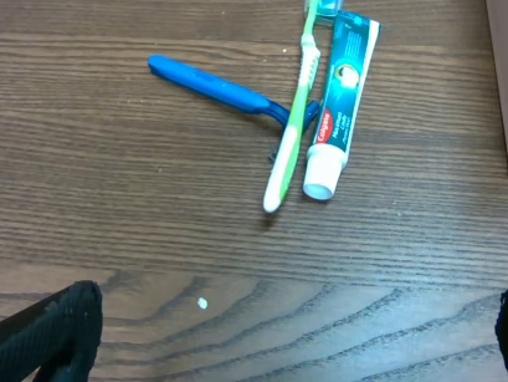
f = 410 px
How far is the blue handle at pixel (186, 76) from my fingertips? About 18.3 cm.
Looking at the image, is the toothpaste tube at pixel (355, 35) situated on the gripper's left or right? Right.
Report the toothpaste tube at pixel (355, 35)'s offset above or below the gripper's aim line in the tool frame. 3.0 cm up.
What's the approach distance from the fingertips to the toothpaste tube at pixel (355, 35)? About 19.6 cm.
